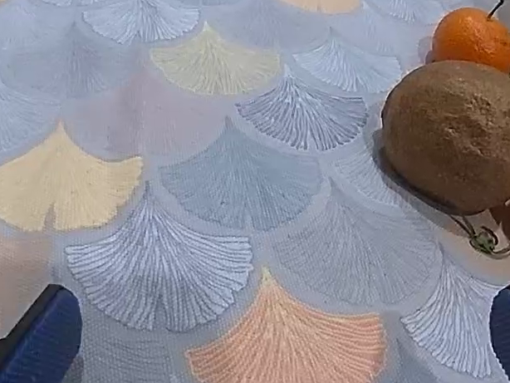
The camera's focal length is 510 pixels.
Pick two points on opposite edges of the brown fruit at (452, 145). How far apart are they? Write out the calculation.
Physical span ~ 5.3 cm
Opposite edges: (433, 202), (481, 65)
Span in the image = sqrt((481 - 433)**2 + (202 - 65)**2) = 145 px
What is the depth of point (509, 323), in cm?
10.1
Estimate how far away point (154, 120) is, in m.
0.189
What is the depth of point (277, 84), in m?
0.219
